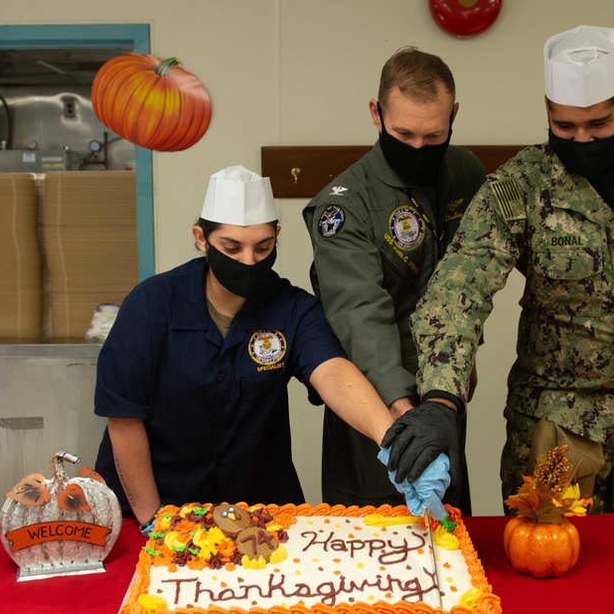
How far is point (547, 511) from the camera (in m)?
1.577
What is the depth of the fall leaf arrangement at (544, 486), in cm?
158.9
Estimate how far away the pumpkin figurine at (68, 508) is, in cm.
151.8
